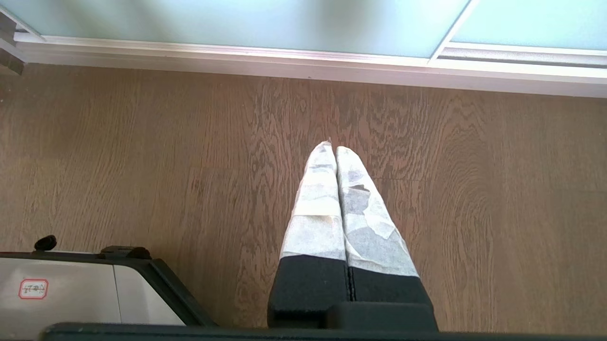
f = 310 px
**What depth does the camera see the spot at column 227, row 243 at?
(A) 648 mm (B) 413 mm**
A

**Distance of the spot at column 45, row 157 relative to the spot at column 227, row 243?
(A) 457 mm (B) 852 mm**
A

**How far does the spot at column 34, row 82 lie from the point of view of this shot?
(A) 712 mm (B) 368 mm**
A

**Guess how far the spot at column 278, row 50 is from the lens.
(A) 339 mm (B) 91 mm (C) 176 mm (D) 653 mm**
D

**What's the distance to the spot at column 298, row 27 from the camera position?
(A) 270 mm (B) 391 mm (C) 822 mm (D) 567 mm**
D

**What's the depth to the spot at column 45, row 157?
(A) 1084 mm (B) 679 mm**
B

